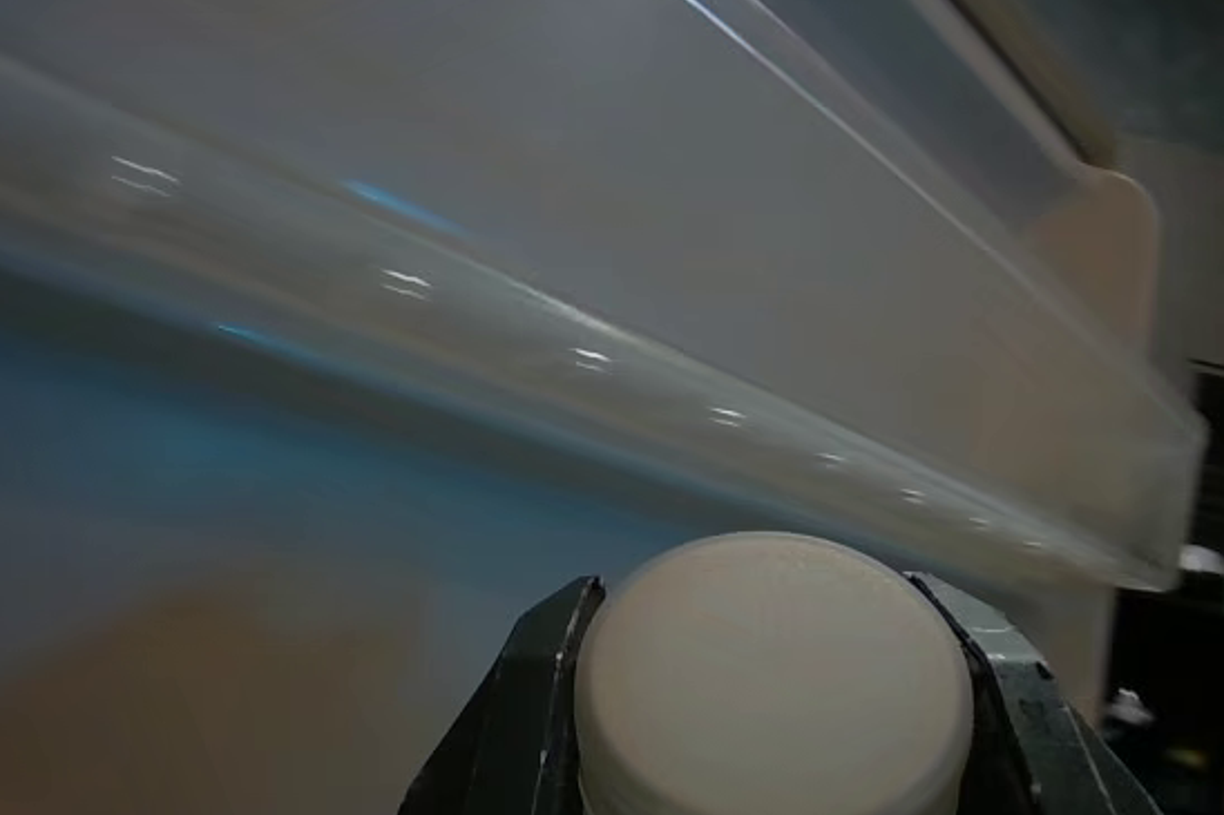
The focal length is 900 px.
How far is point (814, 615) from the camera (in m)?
0.08
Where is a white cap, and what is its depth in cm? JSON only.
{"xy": [776, 691], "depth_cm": 7.7}
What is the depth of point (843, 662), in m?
0.08
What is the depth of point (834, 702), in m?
0.08
